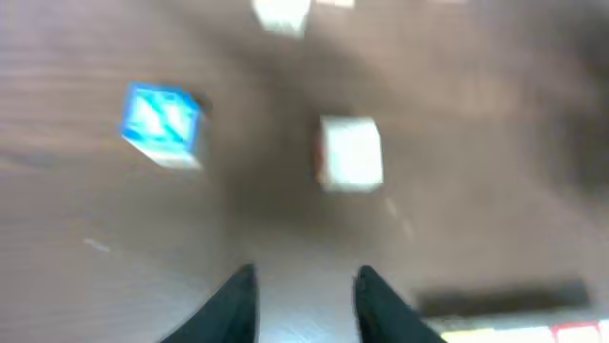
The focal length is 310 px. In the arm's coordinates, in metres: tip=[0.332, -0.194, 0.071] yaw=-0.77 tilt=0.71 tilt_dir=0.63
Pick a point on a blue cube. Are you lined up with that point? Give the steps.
Blue cube: at (162, 113)
Spot straight below the gripper: (283, 266)
Gap right in the picture ≈ -0.066 m
Gap up in the picture ≈ 0.075 m
Picture right, in the arm's axes = (cos(yaw), sin(yaw)) = (cos(-0.77), sin(-0.77)) = (0.718, -0.696)
Picture up, in the arm's axes = (-sin(yaw), cos(yaw)) = (0.696, 0.718)
Move = gap right × picture right + gap up × picture up = -0.066 × (0.718, -0.696) + 0.075 × (0.696, 0.718) = (0.005, 0.100) m
Goal = tip + move = (0.332, -0.194) + (0.005, 0.100) = (0.337, -0.094) m
Length of the move = √(0.005² + 0.100²) = 0.100 m
Lined up (within 0.02 m)? 0.100 ≥ 0.02, so no
